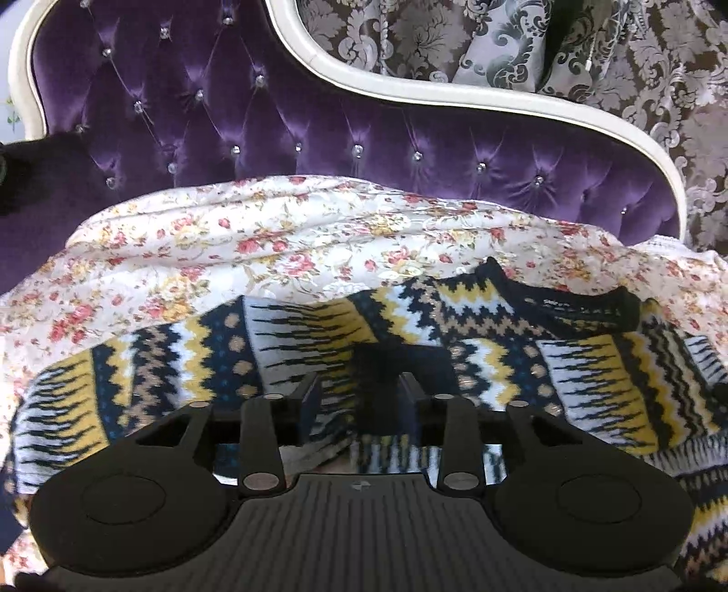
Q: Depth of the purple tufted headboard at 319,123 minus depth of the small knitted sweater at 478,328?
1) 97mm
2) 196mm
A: 2
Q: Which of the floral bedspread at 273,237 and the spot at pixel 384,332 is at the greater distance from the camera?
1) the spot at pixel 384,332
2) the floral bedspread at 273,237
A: 2
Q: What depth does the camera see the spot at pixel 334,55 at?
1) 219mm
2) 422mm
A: 2
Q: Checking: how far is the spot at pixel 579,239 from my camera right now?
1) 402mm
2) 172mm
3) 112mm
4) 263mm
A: 1
